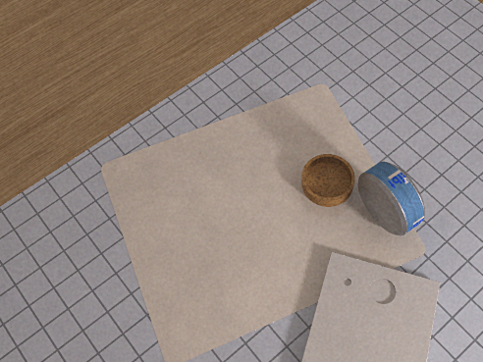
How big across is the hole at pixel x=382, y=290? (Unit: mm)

30

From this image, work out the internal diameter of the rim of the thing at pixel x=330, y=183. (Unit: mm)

58

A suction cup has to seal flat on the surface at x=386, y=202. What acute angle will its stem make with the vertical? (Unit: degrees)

89

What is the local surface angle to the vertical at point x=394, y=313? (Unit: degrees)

90

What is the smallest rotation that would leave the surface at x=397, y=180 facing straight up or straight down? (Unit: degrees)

1

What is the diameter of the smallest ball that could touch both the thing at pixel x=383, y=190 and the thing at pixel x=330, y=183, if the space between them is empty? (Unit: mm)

10

